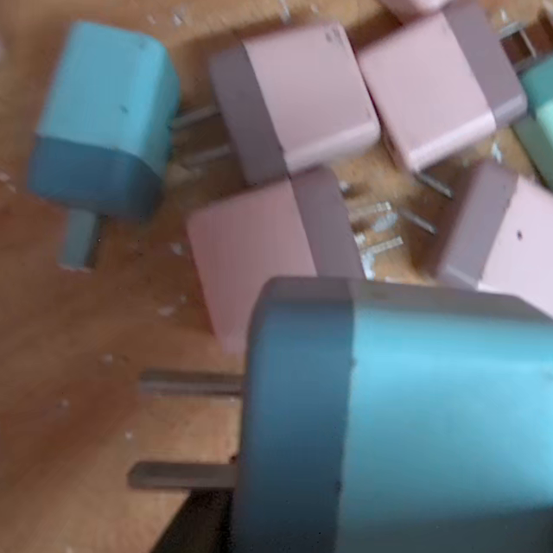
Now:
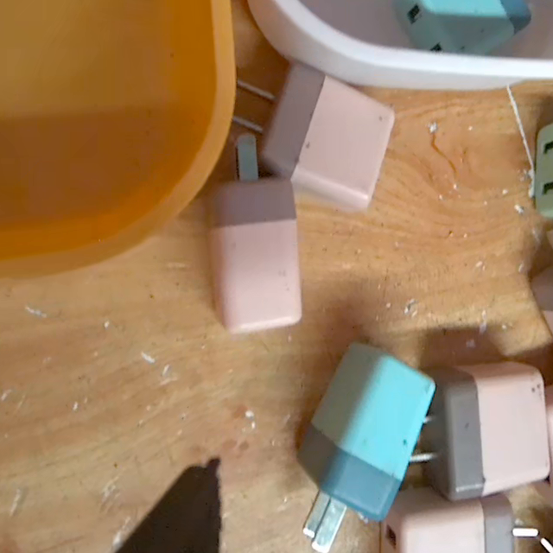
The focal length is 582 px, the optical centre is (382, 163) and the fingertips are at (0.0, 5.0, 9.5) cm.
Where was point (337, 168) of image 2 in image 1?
out of view
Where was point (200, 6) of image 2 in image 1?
out of view
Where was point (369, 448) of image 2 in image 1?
[75, 124]
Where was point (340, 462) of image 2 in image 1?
[41, 151]
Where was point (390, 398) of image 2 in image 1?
[90, 62]
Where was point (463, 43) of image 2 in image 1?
out of view
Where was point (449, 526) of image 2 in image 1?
[248, 209]
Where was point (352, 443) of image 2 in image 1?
[49, 124]
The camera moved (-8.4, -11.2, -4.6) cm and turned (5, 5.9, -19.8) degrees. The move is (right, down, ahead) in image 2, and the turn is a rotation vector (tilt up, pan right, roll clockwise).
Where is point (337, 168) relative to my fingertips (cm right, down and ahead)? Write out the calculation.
Same point in image 1: out of view, so can't triangulate
Estimated depth ≈ 21.6 cm
Right of the camera = (x − centre x) × depth / focal length = (337 − 382) × 21.6 / 582 = -1.7 cm
Down from the camera = (y − centre y) × depth / focal length = (168 − 163) × 21.6 / 582 = 0.2 cm
From the fingertips = (right, down, depth) − fingertips = (-1.7, 0.2, 21.6) − (0.0, 5.0, 9.5) = (-1.7, -4.8, 12.1) cm
Between the fingers? no
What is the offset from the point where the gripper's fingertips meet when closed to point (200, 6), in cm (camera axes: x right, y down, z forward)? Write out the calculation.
Same point in image 1: out of view, so can't triangulate
Estimated depth ≈ 18.0 cm
Right of the camera ≈ -5.7 cm
Down from the camera ≈ -4.5 cm
From the fingertips = (right, down, depth) − fingertips = (-5.7, -4.5, 18.0) − (0.0, 5.0, 9.5) = (-5.7, -9.5, 8.5) cm
Between the fingers? no
